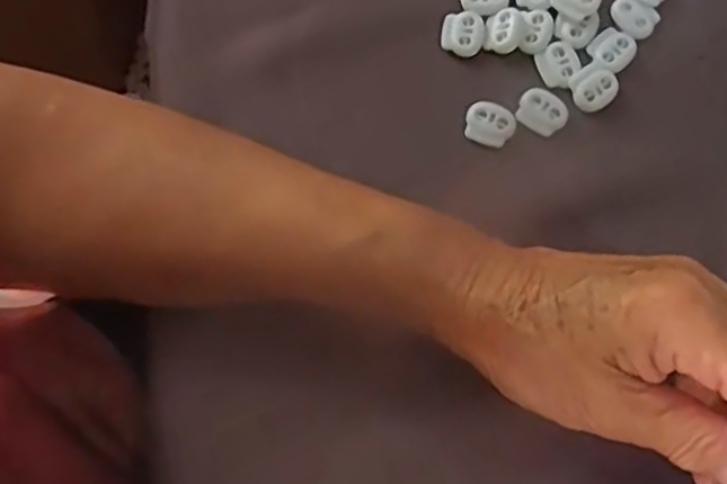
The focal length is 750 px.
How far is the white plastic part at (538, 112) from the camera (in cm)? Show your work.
Endpoints: (520, 97), (564, 126)
True size ≈ 2.3 cm
Size in pixels = sqrt((564 - 520)^2 + (126 - 97)^2) = 53 px
Depth = focal length * true size / size in pixels = 750 * 2.3 / 53 = 32.5 cm
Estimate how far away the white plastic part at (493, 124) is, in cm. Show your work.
Endpoints: (465, 124), (516, 124)
True size ≈ 2.3 cm
Size in pixels = 516 - 465 = 51 px
Depth = focal length * true size / size in pixels = 750 * 2.3 / 51 = 33.8 cm
